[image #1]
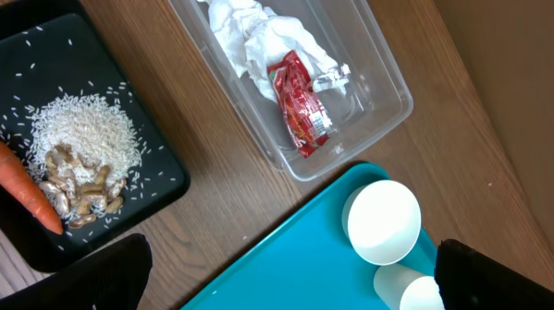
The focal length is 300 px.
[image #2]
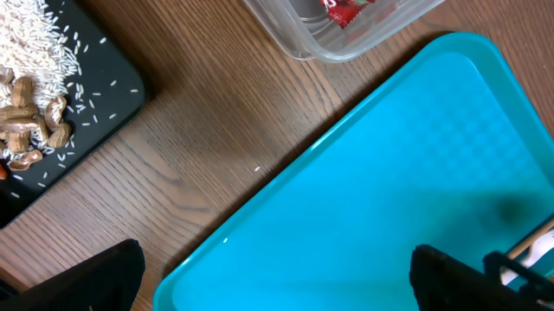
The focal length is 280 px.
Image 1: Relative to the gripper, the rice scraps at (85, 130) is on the left.
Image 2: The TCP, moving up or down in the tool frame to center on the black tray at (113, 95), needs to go 15mm up.
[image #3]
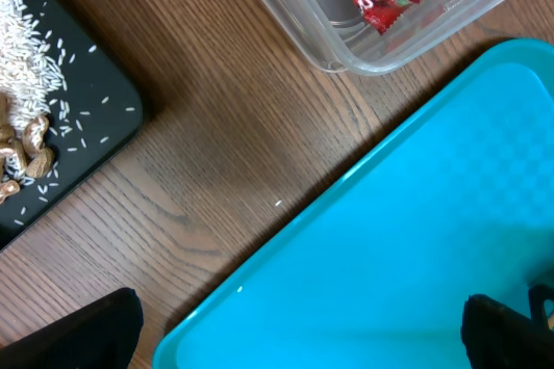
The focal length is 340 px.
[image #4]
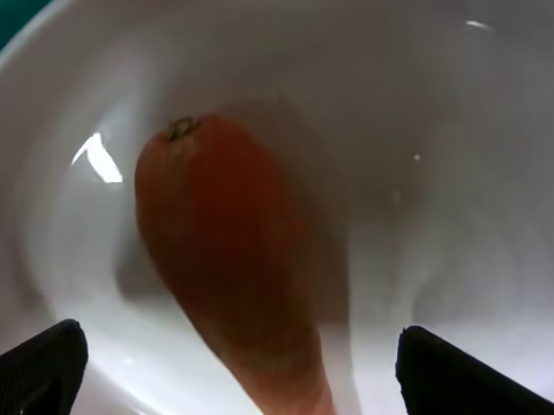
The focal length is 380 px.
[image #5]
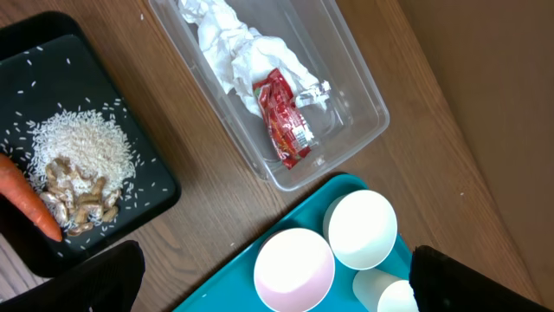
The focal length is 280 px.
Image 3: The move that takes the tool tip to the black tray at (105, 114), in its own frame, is 137mm to the left, 15mm up and 160mm forward.
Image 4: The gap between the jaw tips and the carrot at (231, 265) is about 21mm.
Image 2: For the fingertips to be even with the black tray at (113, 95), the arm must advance 160mm.
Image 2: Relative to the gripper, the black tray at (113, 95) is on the left.
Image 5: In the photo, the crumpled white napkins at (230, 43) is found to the left of the gripper.
